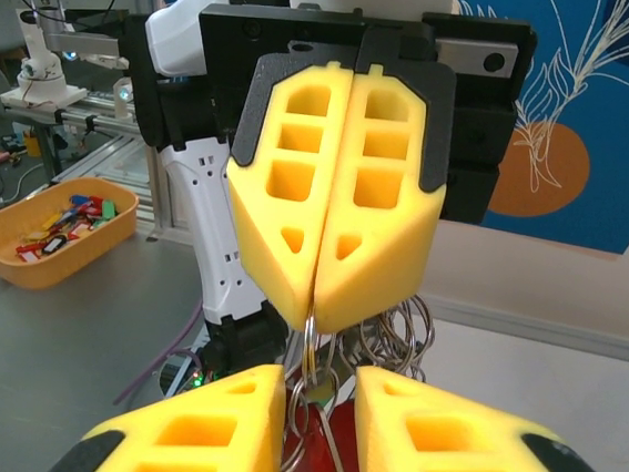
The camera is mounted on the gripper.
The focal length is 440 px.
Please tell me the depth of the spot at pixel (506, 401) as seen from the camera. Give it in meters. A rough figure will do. 0.60 m or so.
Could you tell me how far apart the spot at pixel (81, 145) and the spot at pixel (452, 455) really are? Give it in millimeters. That's roughly 1328 mm.
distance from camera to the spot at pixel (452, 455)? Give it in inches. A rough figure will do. Close to 2 in.
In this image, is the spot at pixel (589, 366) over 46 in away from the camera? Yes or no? No
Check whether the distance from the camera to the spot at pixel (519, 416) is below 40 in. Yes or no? Yes
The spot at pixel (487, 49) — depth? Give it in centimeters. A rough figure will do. About 13 cm.
